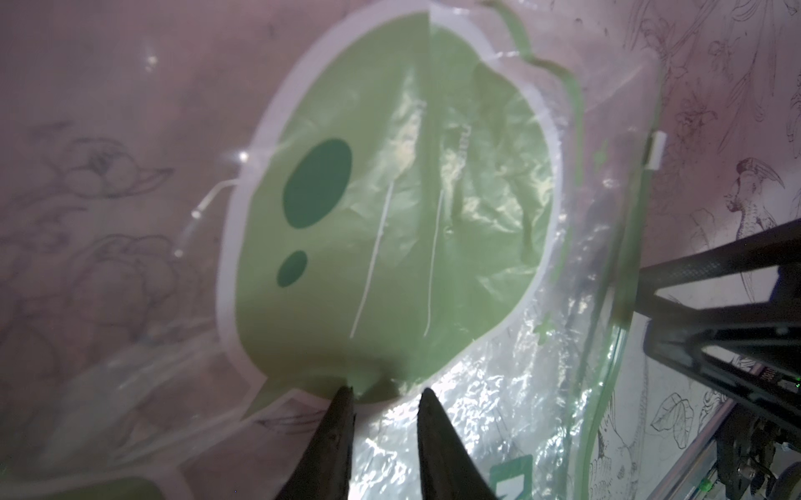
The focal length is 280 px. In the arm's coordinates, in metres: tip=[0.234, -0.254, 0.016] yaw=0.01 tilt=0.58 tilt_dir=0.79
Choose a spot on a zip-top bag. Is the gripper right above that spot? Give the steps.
Zip-top bag: at (499, 411)
Where the gripper would land: (379, 392)
Gap right in the picture ~ 0.061 m
Gap up in the picture ~ -0.026 m
Picture right, in the arm's axes = (cos(yaw), sin(yaw)) = (cos(0.01), sin(0.01)) = (1.000, 0.010)
Picture up, in the arm's axes = (-sin(yaw), cos(yaw)) = (-0.010, 1.000)
Move = gap right * picture right + gap up * picture up = 0.061 * (1.000, 0.010) + (-0.026) * (-0.010, 1.000) = (0.061, -0.025) m
Target = tip + move = (0.234, -0.254) + (0.061, -0.025) = (0.295, -0.279) m
Distance to move = sqrt(0.061**2 + (-0.025)**2) = 0.066 m
Lined up (within 0.02 m)? 0.066 >= 0.02, so no
